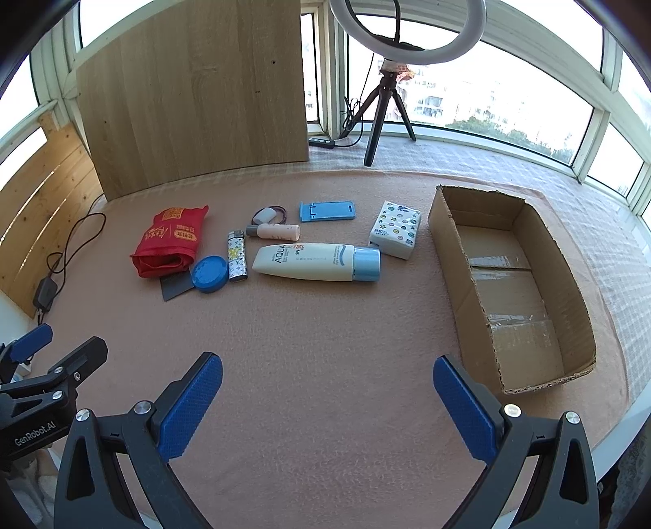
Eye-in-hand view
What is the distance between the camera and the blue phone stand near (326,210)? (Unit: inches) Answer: 13.6
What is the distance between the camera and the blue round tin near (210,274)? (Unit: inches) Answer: 11.0
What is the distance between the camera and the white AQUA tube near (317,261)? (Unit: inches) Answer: 10.5
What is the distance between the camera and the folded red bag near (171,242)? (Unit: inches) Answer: 11.1
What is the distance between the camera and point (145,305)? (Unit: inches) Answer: 10.7
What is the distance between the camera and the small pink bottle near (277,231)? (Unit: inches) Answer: 12.3
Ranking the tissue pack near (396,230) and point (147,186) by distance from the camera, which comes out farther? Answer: point (147,186)
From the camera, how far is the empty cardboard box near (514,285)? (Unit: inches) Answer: 10.4
